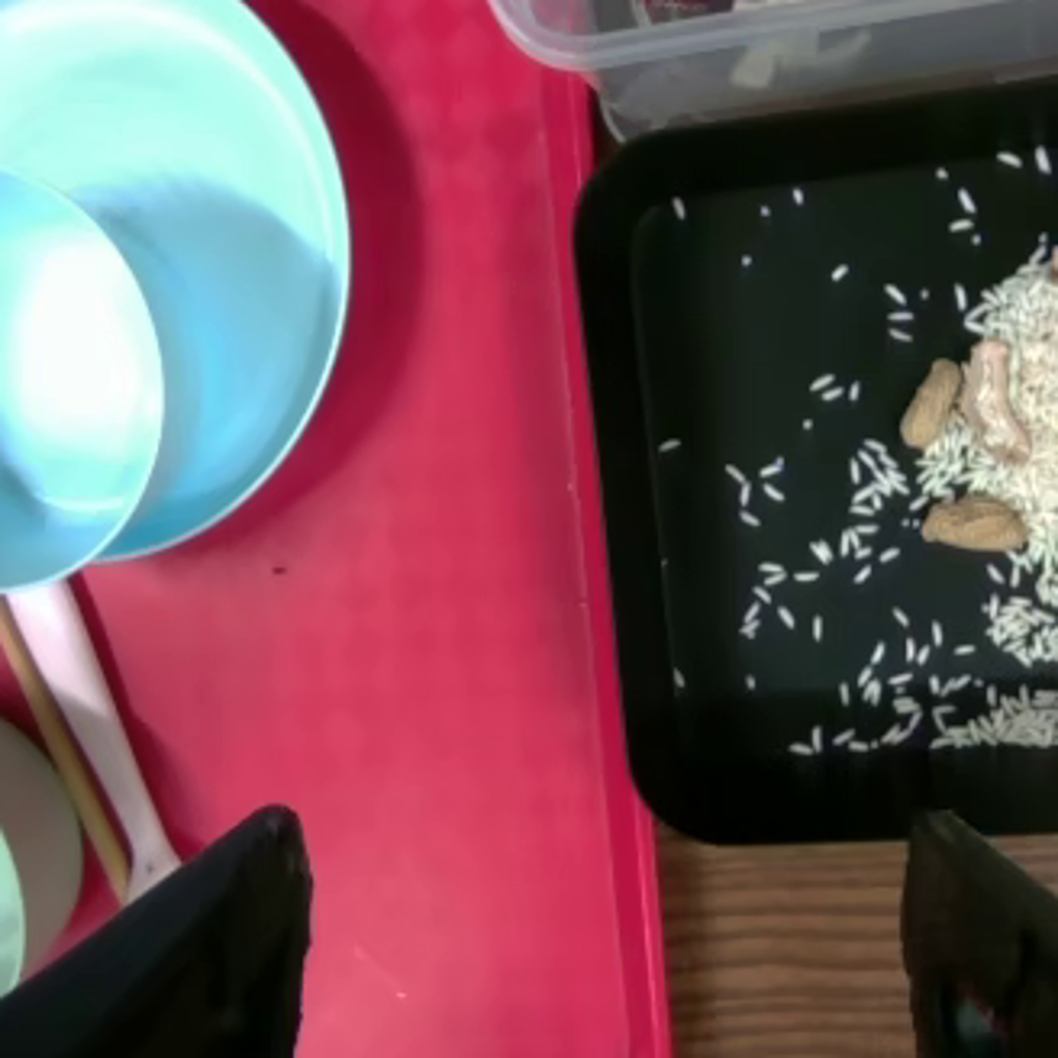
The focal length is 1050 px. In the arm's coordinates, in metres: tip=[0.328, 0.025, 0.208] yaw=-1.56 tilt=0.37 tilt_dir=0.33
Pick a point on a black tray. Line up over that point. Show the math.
Black tray: pixel (649, 543)
Where the gripper would land: (698, 537)
Error right in the picture: about -0.014 m
Error up in the picture: about -0.002 m
Picture right, in the arm's axes = (cos(yaw), sin(yaw)) = (cos(-1.56), sin(-1.56)) = (0.011, -1.000)
Picture up, in the arm's axes = (-sin(yaw), cos(yaw)) = (1.000, 0.011)
Move = error right * picture right + error up * picture up = -0.014 * (0.011, -1.000) + (-0.002) * (1.000, 0.011) = (-0.002, 0.014) m
New position = tip + move = (0.328, 0.025) + (-0.002, 0.014) = (0.326, 0.039) m
Length of the move = sqrt((-0.002)^2 + 0.014^2) = 0.014 m
Lined up to begin with (within 0.02 m)? 0.014 < 0.02, so yes
